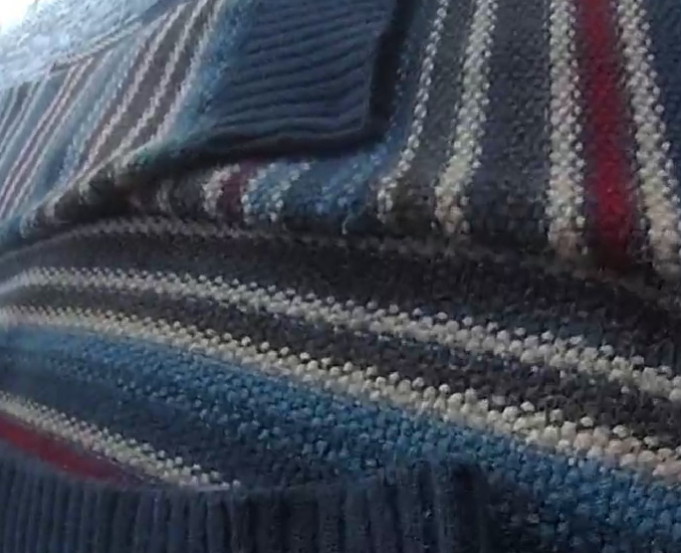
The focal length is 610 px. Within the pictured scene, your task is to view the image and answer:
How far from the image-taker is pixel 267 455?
5.95 inches

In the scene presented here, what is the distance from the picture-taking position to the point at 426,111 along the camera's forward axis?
184 millimetres

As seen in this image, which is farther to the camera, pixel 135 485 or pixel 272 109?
pixel 272 109

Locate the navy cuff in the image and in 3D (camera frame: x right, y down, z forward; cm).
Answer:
(304, 50), at (-1.5, -8.6, 22.0)

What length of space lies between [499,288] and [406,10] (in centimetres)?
12.3

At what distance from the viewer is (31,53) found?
1.712 ft

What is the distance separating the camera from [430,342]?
0.475 ft

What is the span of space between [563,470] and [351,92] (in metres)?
0.139

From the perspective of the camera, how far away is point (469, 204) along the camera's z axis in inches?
5.72

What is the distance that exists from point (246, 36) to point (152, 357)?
13.9cm

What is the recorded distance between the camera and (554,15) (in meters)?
0.177

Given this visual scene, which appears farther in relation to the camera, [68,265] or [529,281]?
[68,265]

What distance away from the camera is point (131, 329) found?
0.198 metres

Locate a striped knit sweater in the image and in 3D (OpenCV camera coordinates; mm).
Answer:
(604, 128), at (68, -42, 150)

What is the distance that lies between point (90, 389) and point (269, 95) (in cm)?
12.0

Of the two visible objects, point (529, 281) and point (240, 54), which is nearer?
point (529, 281)

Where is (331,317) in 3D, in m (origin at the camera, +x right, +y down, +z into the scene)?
(-0.003, 0.011, 0.164)

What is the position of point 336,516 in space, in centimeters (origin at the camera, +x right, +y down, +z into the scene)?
(-0.2, 5.3, 12.9)

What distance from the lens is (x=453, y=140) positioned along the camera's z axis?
0.171 meters
